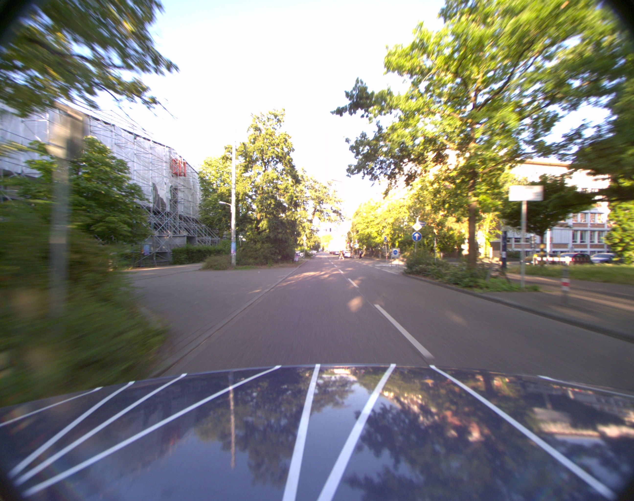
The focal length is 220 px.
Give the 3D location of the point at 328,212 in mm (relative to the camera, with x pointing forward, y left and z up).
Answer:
(49274, -2355, 9012)

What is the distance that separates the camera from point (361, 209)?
51.3 m

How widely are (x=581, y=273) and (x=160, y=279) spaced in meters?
22.1

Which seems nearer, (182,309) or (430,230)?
(182,309)

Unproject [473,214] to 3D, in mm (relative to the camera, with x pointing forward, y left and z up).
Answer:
(9389, -6533, 1627)

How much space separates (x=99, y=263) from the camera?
17.2 feet

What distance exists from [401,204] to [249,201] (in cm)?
2068

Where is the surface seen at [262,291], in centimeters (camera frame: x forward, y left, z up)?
(903, 226, -155)

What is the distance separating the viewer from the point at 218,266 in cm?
1628

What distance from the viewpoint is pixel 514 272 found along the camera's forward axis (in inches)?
532

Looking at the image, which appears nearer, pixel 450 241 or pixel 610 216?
pixel 610 216

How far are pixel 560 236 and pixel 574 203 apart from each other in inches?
1784

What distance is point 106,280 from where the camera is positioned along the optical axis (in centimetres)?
520

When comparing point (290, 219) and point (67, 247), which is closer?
point (67, 247)

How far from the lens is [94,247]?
5368 millimetres

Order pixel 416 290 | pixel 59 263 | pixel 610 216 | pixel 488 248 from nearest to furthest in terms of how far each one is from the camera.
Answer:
pixel 59 263
pixel 416 290
pixel 610 216
pixel 488 248

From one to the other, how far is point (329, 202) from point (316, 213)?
4.22 metres

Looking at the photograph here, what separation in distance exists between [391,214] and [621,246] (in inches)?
811

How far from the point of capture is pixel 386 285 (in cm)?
1008

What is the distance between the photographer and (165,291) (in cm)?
861

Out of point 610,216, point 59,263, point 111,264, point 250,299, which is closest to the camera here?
point 59,263

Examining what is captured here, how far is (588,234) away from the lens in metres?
41.9

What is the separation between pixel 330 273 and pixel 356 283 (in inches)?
203
